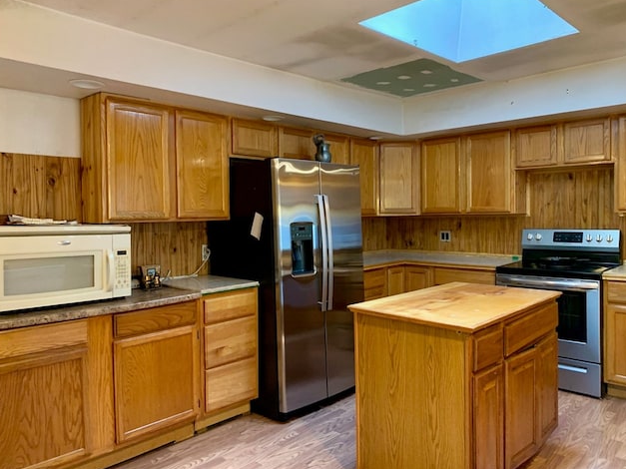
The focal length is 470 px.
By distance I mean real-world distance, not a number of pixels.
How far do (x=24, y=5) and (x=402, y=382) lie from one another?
2448 mm

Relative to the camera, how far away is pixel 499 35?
9.46 feet

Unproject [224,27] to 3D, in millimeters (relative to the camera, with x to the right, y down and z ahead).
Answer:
(-468, -1090, 2488)

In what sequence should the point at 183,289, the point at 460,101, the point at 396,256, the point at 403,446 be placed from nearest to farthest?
1. the point at 403,446
2. the point at 183,289
3. the point at 460,101
4. the point at 396,256

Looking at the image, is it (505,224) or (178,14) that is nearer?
(178,14)

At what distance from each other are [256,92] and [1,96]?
145 cm

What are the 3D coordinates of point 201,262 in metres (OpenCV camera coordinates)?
(-0.84, 0.21, 3.56)

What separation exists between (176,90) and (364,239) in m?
2.85

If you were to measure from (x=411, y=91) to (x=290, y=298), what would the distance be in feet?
6.73

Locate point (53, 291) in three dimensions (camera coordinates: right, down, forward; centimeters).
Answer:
(-130, 29, 238)

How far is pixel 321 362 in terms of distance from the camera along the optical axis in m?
3.34

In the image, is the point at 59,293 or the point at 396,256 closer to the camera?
the point at 59,293

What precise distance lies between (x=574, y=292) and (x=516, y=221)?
107 cm

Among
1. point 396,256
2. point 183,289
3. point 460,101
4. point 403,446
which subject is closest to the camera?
point 403,446

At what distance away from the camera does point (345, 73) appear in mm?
3316

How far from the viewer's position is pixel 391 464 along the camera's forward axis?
2236 millimetres

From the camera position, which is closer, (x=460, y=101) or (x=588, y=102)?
(x=588, y=102)

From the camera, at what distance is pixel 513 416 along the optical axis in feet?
7.43

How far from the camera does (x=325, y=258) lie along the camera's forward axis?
10.9ft

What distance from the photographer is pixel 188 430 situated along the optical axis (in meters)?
2.91

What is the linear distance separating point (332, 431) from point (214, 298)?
1.12 m

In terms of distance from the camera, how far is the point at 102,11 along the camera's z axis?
89.0 inches

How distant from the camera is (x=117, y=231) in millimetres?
2618
